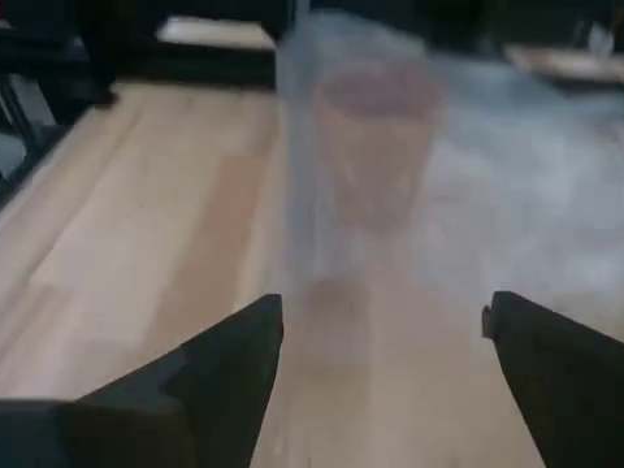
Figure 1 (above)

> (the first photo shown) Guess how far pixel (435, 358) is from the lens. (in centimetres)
25.4
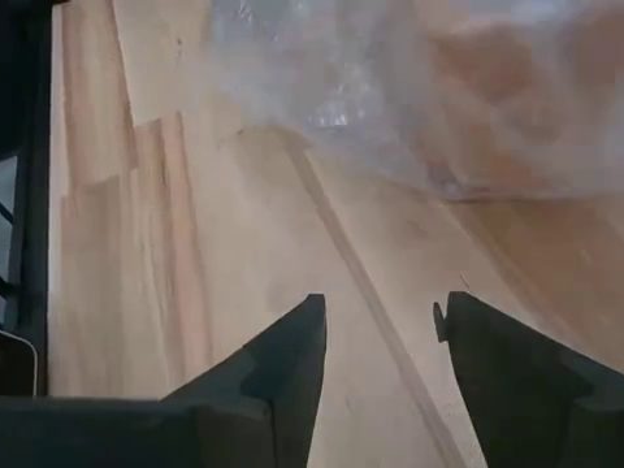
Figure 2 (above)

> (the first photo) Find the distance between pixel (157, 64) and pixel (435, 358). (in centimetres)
44.8
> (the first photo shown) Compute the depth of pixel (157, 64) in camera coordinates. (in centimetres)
50.3
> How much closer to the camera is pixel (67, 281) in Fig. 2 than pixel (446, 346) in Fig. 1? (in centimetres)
4.9
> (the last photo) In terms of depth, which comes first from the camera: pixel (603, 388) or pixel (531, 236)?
pixel (603, 388)
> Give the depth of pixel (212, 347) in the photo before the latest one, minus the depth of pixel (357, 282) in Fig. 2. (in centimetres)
-10.6
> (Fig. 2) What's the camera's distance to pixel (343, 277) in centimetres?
18.3
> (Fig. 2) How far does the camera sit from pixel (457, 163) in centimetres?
20.2
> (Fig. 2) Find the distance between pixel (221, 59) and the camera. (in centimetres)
29.9
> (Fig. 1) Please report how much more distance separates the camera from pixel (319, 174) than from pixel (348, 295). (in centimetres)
9.7
